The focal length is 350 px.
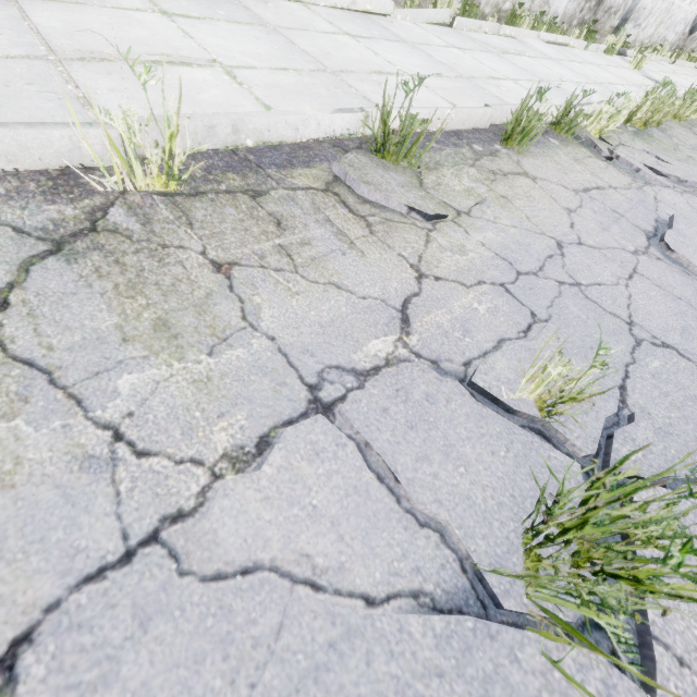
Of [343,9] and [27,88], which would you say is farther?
[343,9]

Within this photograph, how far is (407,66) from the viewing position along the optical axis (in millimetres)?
3736

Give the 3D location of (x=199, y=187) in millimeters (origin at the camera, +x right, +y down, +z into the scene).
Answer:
(-690, -746, 1618)

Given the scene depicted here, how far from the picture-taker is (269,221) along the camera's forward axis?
160 cm

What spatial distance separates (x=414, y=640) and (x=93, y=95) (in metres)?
2.74

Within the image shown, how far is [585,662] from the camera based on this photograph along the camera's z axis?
798 millimetres

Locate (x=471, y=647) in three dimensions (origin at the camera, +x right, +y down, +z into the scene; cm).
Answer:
(28, 68, 79)

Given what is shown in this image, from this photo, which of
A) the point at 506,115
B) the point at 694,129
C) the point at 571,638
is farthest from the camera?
the point at 694,129

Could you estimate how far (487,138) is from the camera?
3.00 metres

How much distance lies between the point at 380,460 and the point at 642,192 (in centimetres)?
378

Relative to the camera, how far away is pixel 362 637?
30.5 inches

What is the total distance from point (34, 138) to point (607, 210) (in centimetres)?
349

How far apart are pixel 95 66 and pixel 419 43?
13.8 feet

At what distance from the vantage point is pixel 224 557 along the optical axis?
0.80 metres

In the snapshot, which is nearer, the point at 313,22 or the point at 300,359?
the point at 300,359

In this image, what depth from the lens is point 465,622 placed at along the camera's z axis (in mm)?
815

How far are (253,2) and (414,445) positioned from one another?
4.98 metres

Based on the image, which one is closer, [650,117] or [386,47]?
[386,47]

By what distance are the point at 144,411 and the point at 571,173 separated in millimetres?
3615

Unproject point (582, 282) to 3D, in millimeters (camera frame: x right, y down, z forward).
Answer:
(1313, -370, 1959)

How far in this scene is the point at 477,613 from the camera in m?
0.87

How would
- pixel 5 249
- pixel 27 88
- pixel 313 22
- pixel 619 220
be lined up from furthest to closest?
pixel 313 22 > pixel 619 220 > pixel 27 88 > pixel 5 249

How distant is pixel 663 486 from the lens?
122cm
